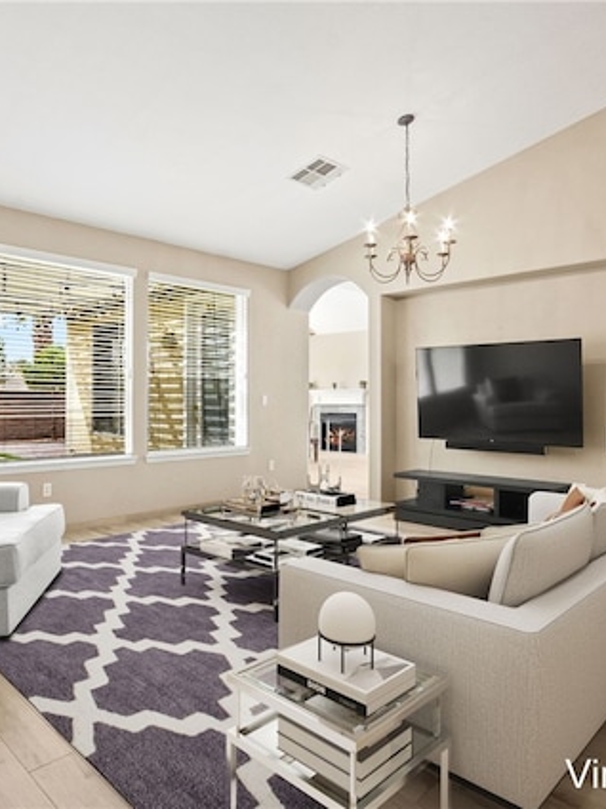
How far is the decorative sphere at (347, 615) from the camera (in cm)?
136.8
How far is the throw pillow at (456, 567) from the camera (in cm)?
170.3
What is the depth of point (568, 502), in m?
2.55
